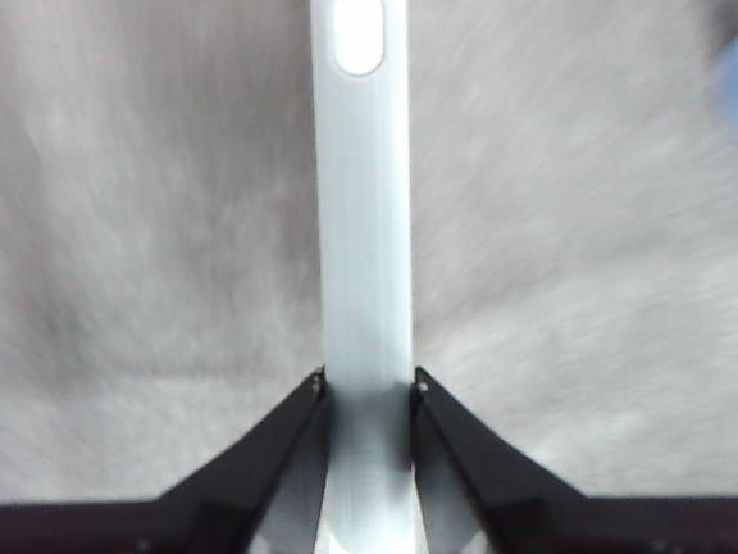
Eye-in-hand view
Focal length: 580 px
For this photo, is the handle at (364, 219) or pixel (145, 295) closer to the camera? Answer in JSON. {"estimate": "handle at (364, 219)"}
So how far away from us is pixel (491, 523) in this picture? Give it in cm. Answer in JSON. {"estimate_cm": 7.5}
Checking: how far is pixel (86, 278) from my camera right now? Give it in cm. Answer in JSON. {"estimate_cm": 21.9}
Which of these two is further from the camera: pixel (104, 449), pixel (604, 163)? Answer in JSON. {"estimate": "pixel (604, 163)"}
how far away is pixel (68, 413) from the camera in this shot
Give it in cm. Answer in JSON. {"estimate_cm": 21.2}
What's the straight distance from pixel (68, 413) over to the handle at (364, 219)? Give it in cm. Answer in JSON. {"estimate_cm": 15.9}
